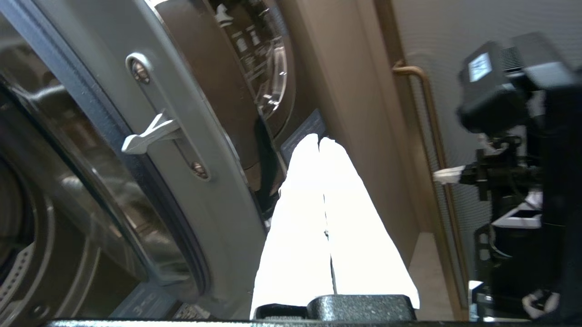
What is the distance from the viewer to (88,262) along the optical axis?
533mm

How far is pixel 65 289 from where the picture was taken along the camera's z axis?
0.507 m

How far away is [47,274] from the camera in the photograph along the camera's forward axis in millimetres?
488

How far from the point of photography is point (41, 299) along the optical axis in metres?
0.482
